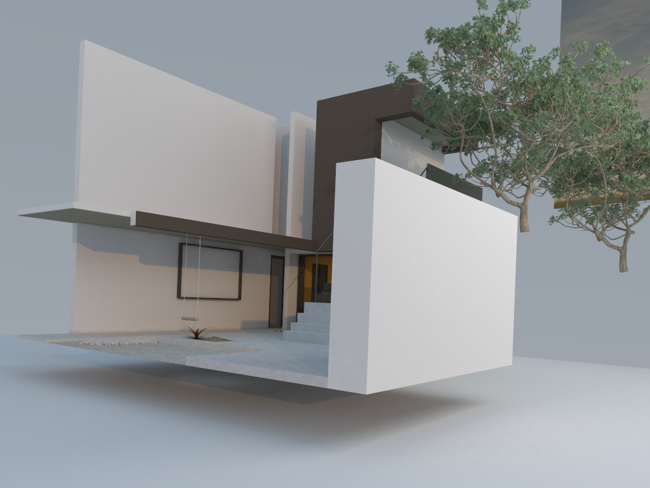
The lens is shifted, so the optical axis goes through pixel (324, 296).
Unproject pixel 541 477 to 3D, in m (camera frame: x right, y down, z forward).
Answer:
(2.00, 1.67, 5.19)

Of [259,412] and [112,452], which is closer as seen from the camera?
[112,452]

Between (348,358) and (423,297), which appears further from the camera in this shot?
(423,297)

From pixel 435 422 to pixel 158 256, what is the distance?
306 inches

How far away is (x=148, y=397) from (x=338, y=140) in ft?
26.2

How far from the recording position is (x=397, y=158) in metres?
13.8

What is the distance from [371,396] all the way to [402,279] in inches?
142

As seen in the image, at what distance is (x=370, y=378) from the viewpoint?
5.63 metres

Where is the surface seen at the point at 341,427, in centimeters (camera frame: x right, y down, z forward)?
(21, 160, 687)

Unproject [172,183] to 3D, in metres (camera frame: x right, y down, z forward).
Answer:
(-3.48, -2.58, 12.82)

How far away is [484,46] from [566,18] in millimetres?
16425

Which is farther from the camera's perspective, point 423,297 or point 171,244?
point 171,244

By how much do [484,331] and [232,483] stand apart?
459 cm

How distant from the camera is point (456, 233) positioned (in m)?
7.13

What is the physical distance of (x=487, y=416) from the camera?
793cm

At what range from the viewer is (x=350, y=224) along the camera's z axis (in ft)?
18.8

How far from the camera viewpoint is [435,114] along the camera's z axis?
10522 millimetres

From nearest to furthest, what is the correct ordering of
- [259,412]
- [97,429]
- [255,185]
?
[97,429] < [259,412] < [255,185]

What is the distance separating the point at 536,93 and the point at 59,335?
9666 mm

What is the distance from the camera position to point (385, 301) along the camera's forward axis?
19.1 feet

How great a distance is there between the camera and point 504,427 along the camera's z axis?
285 inches

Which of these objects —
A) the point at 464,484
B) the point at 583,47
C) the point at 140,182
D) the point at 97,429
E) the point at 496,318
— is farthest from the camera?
the point at 140,182

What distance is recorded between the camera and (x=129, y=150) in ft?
39.1
